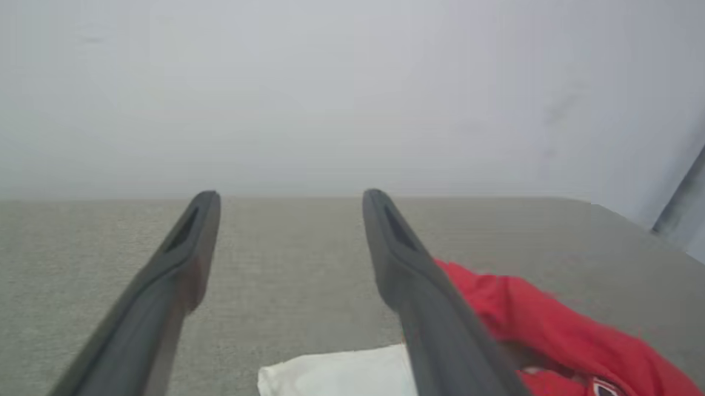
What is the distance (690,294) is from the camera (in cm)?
45.8

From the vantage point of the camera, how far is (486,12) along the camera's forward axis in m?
0.608

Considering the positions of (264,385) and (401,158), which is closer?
(264,385)

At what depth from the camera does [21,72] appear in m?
0.412

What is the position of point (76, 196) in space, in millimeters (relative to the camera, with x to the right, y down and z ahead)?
(-432, -1, 514)

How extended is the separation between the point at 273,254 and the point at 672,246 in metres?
0.588

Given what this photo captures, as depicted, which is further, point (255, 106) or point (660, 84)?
point (660, 84)

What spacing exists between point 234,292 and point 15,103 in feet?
1.443

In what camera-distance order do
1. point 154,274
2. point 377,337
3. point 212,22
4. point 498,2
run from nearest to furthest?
1. point 154,274
2. point 377,337
3. point 212,22
4. point 498,2

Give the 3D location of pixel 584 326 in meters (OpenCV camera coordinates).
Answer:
(0.152, 0.085, 0.260)

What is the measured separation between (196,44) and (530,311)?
0.497 metres

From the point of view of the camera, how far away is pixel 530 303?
11.14 inches

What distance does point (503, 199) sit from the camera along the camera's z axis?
599 mm

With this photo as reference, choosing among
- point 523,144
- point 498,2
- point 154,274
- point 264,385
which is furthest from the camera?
point 523,144

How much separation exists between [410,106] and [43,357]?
590 mm

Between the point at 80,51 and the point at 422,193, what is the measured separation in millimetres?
626

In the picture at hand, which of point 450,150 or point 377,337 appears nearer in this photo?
point 377,337

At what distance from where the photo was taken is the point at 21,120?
0.438m

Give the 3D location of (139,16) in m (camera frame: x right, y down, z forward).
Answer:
(-0.283, -0.243, 0.433)

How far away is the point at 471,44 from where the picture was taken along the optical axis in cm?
62.5

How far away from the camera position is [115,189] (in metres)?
0.531

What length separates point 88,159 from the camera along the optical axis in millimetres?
496

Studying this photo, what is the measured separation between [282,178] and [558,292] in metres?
0.422
